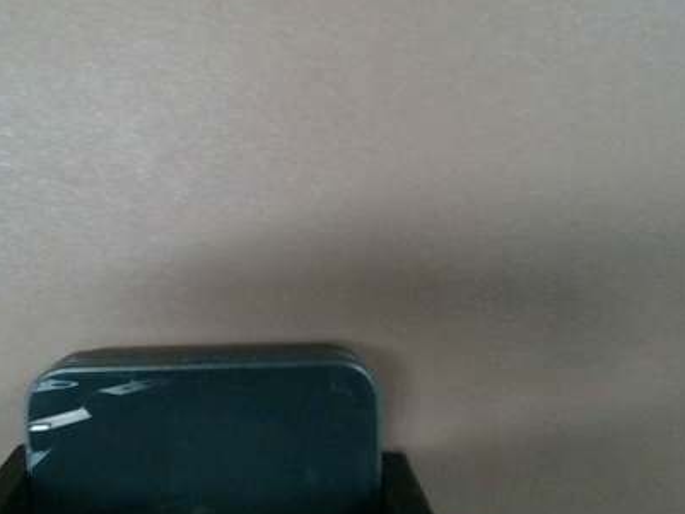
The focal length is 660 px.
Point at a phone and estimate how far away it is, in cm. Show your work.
Location: (205, 478)
Edge pixels: (31, 493), (378, 493)
Size in pixels = 378 - 31 = 347 px
Physical size ≈ 7.1 cm
Distance from the camera = focal length × physical size / size in pixels = 660 × 7.1 / 347 = 13.5 cm
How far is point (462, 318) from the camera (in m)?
0.151
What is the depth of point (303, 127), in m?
0.152
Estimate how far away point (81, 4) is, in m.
0.153
